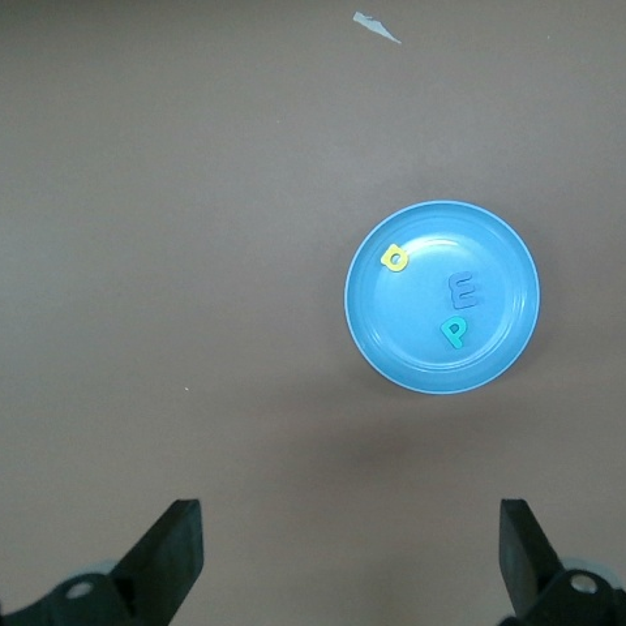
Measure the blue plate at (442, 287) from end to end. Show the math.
Real span ≈ 19.8 cm
Edge pixels: (344, 297), (539, 297)
Span in the image = 539 − 344 = 195 px
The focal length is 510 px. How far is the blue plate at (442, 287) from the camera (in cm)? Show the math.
Depth = focal length × real span / span in the image = 510 × 19.8 / 195 = 51.8 cm
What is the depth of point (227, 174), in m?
0.527
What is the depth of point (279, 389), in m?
0.553
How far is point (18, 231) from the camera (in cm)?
53.8
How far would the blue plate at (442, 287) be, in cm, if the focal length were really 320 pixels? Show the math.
Depth = focal length × real span / span in the image = 320 × 19.8 / 195 = 32.5 cm
